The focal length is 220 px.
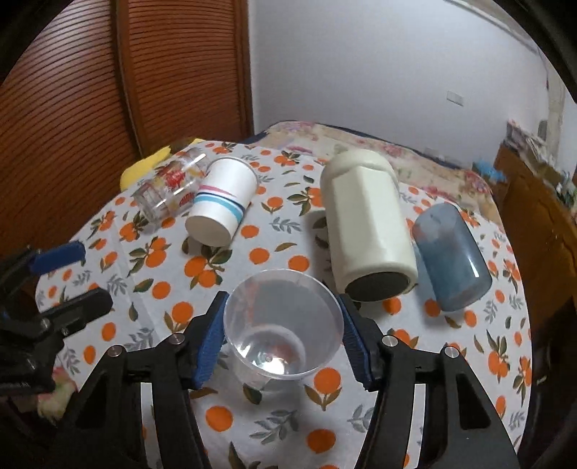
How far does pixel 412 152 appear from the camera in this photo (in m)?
1.095

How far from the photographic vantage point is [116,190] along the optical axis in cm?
64.9

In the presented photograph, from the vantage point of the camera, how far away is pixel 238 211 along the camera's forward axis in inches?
8.74

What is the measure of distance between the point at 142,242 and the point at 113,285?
67 mm

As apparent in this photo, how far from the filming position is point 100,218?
0.885ft

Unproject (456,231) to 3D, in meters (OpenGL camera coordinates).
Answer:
(0.170, 0.007, -0.168)

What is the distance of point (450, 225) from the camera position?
17.5 centimetres

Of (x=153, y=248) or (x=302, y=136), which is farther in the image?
(x=302, y=136)

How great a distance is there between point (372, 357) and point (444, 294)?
0.486 ft

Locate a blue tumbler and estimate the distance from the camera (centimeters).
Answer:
(451,256), 16.2 centimeters

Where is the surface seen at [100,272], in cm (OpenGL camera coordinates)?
(-22.4, -4.1, -20.1)

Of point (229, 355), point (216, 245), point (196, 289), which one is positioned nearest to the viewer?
point (229, 355)

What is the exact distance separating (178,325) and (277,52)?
231.6 centimetres

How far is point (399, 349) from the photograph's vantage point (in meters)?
0.065

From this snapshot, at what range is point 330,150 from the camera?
3.326 feet

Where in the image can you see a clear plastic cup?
[283,330]

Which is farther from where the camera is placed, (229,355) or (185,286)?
(185,286)

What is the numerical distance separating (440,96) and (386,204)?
2043 mm

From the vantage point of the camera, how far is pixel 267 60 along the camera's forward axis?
1.653m
